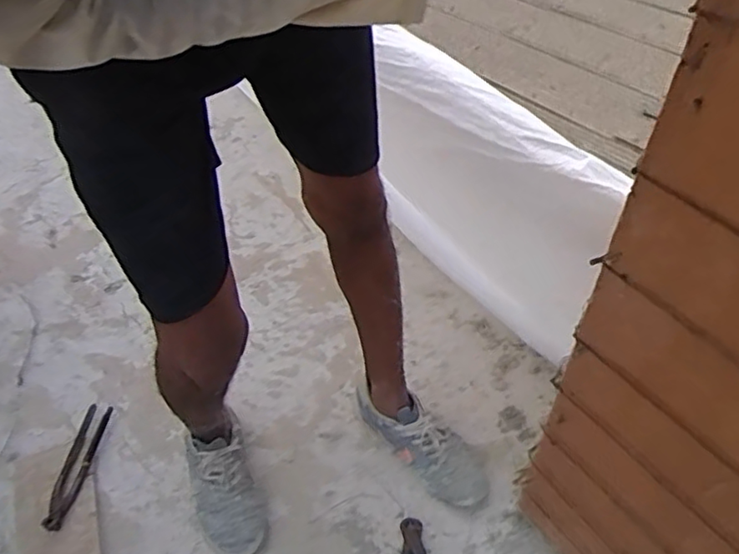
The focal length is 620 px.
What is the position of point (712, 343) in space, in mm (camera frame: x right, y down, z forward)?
(272, 52, 487)

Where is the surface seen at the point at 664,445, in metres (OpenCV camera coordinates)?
(0.289, 0.166, 0.604)

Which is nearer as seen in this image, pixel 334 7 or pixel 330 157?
pixel 334 7

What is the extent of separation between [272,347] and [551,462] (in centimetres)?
62.2

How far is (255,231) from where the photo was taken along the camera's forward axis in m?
1.436

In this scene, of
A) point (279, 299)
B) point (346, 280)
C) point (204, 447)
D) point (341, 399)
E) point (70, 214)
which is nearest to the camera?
point (346, 280)

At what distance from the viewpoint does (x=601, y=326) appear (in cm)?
57.8

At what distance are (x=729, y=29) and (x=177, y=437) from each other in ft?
3.332

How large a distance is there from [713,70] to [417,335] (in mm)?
905

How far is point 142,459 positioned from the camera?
3.383 ft

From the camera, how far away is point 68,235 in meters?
1.428

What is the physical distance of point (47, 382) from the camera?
1181mm

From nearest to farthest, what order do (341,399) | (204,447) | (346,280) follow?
(346,280) → (204,447) → (341,399)

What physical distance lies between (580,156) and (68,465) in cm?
95.1

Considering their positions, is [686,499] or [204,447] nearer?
[686,499]

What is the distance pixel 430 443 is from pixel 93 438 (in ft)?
1.937

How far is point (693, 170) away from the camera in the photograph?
415 mm

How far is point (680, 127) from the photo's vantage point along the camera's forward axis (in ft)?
1.335

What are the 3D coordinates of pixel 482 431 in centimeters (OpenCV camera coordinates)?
(19.7, 27.1, 107.8)

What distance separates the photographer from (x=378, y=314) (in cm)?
89.9

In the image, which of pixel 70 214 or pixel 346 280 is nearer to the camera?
pixel 346 280

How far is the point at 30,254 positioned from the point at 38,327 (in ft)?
0.706

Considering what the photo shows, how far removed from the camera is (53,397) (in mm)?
1154
